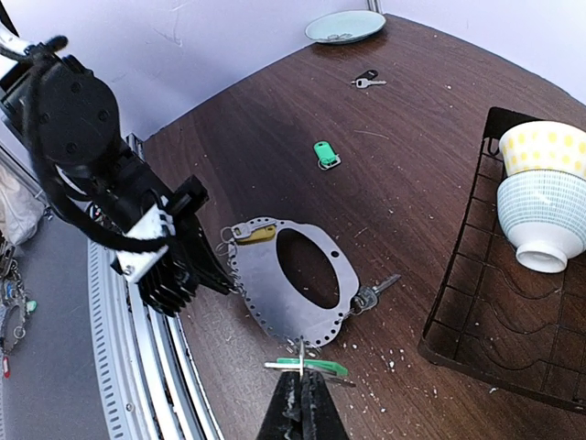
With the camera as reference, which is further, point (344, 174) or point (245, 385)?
point (344, 174)

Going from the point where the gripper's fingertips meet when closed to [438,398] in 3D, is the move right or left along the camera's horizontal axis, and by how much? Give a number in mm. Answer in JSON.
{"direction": "right", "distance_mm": 124}

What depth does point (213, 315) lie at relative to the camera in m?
0.341

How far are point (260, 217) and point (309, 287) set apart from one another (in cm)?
12.2

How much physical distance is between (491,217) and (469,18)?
1.504ft

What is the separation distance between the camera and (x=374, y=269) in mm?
318

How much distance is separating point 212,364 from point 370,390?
169mm

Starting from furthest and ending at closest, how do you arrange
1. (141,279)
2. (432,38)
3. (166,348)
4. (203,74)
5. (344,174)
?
(203,74), (432,38), (344,174), (166,348), (141,279)

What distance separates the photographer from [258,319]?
30.6 cm

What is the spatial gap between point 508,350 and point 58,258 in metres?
0.734

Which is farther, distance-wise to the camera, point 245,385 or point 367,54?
point 367,54

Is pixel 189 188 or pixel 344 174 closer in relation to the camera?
pixel 189 188

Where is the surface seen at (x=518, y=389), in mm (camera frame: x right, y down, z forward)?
(172, 133, 173)

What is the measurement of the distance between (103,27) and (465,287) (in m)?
0.774

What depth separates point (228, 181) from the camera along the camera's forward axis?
1.514 feet

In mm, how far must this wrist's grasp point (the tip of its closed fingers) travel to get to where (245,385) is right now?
231

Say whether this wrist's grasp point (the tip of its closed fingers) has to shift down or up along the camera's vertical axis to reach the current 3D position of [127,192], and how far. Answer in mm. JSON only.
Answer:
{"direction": "up", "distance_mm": 74}

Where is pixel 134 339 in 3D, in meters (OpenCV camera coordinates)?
(-0.215, 0.161, 0.351)

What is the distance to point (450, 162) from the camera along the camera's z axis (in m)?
0.364

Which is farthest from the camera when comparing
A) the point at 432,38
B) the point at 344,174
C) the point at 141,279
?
the point at 432,38

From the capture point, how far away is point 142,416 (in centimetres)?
28.3

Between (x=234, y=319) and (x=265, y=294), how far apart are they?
5.1cm

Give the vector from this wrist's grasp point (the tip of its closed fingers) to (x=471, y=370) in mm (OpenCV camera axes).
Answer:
(137, 67, 109)

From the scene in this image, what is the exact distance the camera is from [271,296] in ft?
1.044

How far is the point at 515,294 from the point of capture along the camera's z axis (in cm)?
25.1

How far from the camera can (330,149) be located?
43.2cm

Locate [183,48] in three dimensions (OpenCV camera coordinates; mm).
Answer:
(-258, -385, 604)
